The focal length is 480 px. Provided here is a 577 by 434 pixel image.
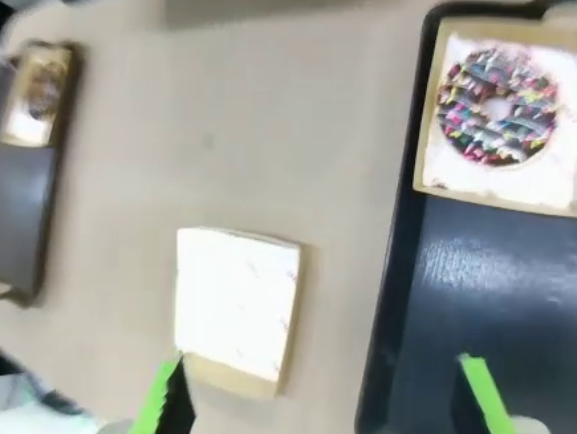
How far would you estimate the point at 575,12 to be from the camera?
331mm

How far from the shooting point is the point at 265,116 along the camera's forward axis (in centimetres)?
47.2

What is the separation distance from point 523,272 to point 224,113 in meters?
0.331

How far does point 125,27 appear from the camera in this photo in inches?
23.64

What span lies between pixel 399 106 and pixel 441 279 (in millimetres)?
153

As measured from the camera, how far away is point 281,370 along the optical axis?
42.7 cm

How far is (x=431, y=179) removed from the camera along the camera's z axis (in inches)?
13.95

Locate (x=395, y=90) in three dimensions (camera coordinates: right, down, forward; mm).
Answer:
(94, -112, 409)

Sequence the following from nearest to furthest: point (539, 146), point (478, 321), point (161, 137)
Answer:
point (539, 146) → point (478, 321) → point (161, 137)

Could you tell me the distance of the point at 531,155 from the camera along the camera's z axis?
0.317m

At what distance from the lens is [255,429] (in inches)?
17.50

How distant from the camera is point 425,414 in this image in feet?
1.188

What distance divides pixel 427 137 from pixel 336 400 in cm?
24.0

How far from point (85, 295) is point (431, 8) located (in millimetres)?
518

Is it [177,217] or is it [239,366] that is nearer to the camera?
[239,366]

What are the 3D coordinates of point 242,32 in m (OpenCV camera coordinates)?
(-0.052, -0.202, 0.500)

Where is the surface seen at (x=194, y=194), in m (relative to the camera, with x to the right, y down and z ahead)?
(-0.100, -0.024, 0.506)

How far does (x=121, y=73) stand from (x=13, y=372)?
1.400 metres

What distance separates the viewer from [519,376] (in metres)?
0.331

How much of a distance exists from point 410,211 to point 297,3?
255mm

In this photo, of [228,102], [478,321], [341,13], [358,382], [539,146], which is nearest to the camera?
[539,146]

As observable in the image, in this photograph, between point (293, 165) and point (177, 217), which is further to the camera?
point (177, 217)
